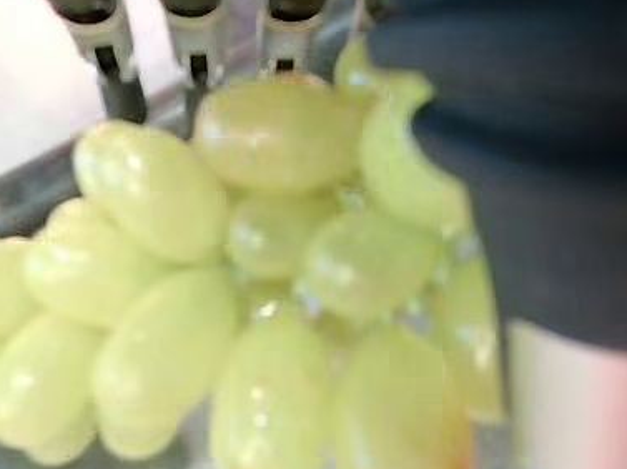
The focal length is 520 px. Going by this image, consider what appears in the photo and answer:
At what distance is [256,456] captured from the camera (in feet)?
0.248

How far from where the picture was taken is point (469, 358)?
0.074 metres

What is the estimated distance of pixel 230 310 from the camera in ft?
0.285

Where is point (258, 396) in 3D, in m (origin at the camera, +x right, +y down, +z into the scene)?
(-0.008, 0.025, 0.078)

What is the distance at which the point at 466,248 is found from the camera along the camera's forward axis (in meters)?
0.079

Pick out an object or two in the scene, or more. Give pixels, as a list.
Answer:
- grapes (195,320)

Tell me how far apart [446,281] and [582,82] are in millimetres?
36

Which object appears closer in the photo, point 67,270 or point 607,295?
point 607,295

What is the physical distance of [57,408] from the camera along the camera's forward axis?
85 mm

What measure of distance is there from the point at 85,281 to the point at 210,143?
3.2 centimetres

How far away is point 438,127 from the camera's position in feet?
0.198

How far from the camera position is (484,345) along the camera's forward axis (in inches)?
2.88

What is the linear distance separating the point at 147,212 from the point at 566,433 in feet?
0.214

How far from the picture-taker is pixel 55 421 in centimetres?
8.5

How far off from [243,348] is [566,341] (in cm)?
4.7

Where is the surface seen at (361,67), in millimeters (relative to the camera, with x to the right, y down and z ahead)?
(8, -28, 89)

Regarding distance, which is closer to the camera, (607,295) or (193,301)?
(607,295)
